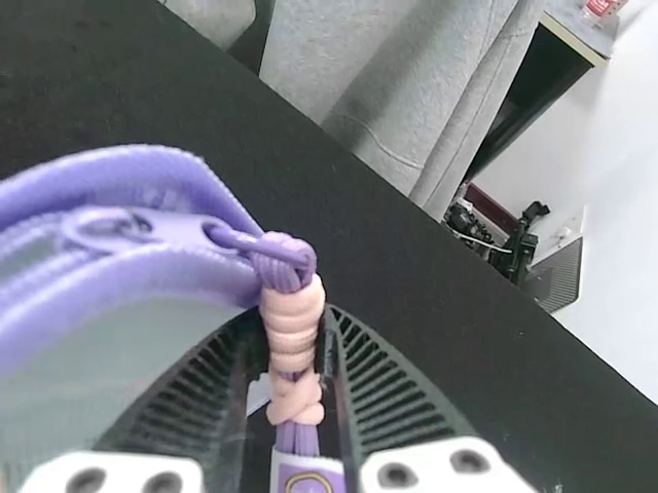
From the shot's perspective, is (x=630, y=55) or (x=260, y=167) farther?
(x=630, y=55)

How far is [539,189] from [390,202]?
4.487ft

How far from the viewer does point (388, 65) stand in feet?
2.076

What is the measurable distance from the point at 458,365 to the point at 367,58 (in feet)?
1.390

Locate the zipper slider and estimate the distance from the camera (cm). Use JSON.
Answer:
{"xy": [109, 226], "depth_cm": 10.1}

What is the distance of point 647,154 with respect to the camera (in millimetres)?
1283

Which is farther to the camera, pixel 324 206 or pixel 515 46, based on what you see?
pixel 515 46

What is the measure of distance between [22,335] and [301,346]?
65mm

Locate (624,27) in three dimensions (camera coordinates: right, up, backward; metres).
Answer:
(0.905, 0.647, -1.395)

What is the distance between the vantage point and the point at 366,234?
414mm

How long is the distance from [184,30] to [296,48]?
18.9 cm

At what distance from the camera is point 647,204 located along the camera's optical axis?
1122 millimetres

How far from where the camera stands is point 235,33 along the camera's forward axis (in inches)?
24.81

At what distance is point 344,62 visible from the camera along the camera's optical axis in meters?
0.621

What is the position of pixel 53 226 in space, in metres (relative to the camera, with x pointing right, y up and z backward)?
(-0.056, 0.003, -0.097)

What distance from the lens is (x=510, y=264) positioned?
4.687 feet

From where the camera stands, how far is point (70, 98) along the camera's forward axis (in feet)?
1.169

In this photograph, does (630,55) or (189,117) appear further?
(630,55)
